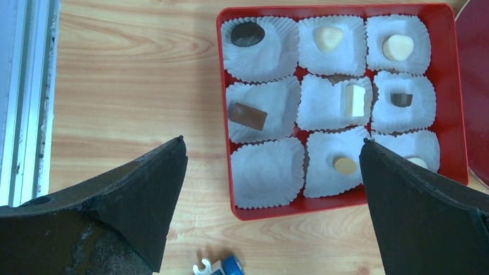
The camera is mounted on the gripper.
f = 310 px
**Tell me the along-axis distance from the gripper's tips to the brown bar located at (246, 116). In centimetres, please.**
11.8 centimetres in the pointing direction.

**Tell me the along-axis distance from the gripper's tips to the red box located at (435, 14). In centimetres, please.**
21.7 centimetres in the pointing direction.

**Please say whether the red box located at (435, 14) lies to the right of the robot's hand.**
yes

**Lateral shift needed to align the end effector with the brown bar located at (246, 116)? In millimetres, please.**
Estimate: 30 millimetres to the left.

